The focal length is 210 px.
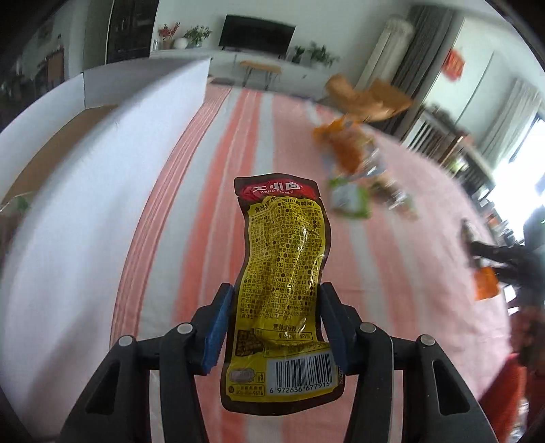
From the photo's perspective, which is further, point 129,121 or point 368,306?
point 368,306

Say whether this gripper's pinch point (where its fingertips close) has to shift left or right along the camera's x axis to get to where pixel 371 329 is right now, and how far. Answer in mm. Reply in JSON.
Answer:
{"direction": "right", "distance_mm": 38}

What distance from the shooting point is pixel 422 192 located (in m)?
0.40

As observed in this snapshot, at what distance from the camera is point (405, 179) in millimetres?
402

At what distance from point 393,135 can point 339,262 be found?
9.069ft

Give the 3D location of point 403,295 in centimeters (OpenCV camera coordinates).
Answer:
(15.1, 7.3, 20.7)

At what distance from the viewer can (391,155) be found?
1.538 ft

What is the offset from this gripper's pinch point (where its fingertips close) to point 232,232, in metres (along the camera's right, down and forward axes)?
(-0.040, -0.036, 0.066)

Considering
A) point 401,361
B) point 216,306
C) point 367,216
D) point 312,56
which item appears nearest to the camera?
point 401,361

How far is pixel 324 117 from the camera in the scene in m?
0.47

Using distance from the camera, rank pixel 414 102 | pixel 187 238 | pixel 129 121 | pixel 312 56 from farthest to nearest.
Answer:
pixel 312 56 > pixel 414 102 > pixel 187 238 > pixel 129 121

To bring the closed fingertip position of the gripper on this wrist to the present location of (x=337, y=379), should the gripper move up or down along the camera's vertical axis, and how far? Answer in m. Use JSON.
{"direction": "down", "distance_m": 0.028}

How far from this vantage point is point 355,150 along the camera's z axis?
29.1cm

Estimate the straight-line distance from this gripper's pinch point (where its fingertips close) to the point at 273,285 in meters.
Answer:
0.03

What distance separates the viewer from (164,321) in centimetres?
13.1

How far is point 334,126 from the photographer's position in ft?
1.16

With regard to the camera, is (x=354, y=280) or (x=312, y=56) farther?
(x=312, y=56)

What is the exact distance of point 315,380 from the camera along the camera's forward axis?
0.237 feet

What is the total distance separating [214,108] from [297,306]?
1.331 ft

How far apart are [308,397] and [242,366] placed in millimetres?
33

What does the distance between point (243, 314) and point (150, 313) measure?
8.6 cm

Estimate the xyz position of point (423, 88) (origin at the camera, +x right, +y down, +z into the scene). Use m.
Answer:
(1.716, -1.679, 1.516)

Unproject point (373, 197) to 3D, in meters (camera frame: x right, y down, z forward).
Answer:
(0.157, -0.059, 0.307)

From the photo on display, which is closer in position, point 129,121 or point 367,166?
point 129,121

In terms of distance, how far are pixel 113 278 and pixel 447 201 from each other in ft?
2.30

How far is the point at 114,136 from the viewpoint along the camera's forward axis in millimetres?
96

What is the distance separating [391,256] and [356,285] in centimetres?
8.1
